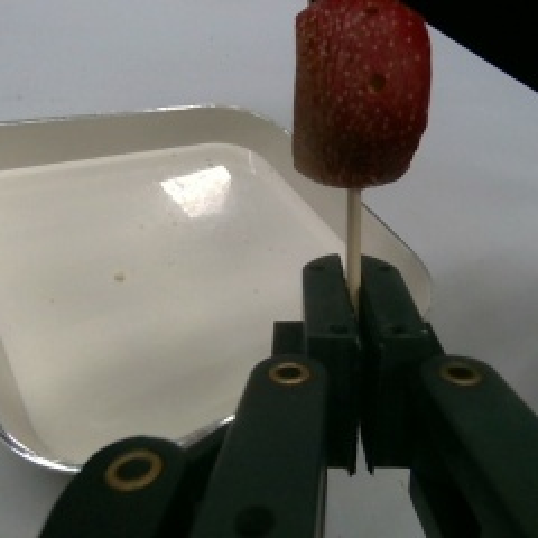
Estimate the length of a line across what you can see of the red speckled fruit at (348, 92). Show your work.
Actual size ≈ 2.2 cm
Opposite edges: (296, 91), (428, 96)
Apparent size = √((428 - 296)² + (96 - 91)²) = 132 px
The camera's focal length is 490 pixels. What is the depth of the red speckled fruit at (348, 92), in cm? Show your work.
Distance from the camera = focal length × actual size / apparent size = 490 × 2.2 / 132 = 8.2 cm
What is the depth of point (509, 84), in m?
0.45
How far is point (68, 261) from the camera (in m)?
0.17
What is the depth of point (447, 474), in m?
0.07
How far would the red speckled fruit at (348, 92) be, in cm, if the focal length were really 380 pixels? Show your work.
Distance from the camera = focal length × actual size / apparent size = 380 × 2.2 / 132 = 6.3 cm
